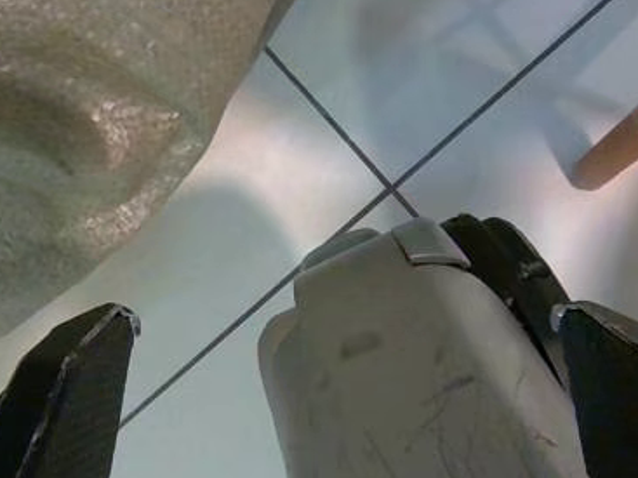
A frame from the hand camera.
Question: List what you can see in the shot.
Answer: Scuffed pale plastic object with black part, translucent sheet, white tiles, wooden leg, dark gripper fingers.

Question: Depth comparison between pixel (93, 148) and pixel (438, 117): which is farther?
Answer: pixel (438, 117)

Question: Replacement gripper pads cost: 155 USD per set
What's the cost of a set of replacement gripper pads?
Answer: A set of replacement gripper pads costs 155 USD.

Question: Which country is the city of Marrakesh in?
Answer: Marrakesh is in Morocco.

Question: Compared with the white tiled floor at (312, 101), is pixel (355, 461) farther from the camera? (yes/no)
Answer: no

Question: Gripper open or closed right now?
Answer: The gripper is open, with its fingers wide apart.

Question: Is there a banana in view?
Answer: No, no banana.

